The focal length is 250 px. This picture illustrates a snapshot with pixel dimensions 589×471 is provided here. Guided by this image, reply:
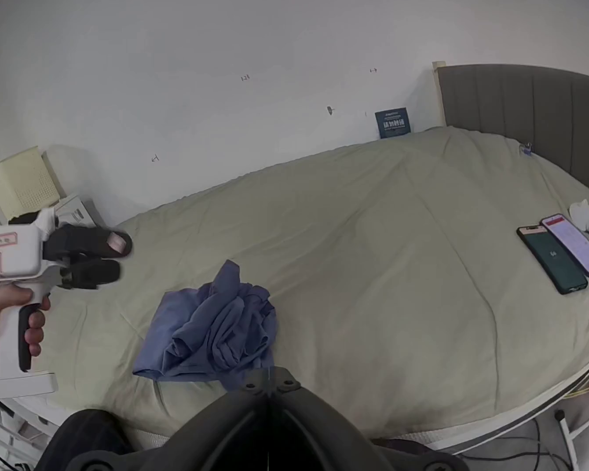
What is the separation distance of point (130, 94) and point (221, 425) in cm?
156.2

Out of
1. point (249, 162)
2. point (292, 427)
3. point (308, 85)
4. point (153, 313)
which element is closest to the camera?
point (292, 427)

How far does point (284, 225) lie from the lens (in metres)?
0.587

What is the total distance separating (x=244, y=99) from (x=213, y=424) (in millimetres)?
1309

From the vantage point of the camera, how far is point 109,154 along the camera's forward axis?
1.203 metres

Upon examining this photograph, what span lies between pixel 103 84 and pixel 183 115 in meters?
0.579

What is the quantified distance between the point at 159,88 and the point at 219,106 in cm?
35.7

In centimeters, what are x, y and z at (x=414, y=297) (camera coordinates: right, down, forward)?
(17.0, 8.2, 31.8)

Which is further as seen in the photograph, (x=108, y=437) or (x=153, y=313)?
(x=153, y=313)

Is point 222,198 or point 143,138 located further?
point 143,138

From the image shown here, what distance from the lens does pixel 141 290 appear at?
52.9 cm

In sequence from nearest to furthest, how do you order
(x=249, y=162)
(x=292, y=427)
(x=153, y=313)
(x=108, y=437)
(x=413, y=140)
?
(x=292, y=427) < (x=108, y=437) < (x=153, y=313) < (x=413, y=140) < (x=249, y=162)

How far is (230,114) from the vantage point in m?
1.151

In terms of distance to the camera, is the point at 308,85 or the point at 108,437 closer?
the point at 108,437

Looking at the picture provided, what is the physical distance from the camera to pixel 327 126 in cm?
119.3

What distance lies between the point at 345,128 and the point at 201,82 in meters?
0.757

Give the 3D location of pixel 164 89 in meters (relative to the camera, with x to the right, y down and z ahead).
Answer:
(-0.650, -0.792, 1.058)

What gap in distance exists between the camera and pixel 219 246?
596mm

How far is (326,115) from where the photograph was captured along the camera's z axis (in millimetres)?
1166

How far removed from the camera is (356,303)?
34.1cm

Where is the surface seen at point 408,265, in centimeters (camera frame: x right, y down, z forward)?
(18.3, 4.4, 37.2)

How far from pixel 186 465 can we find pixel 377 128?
1.383 meters

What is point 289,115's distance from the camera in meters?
1.165
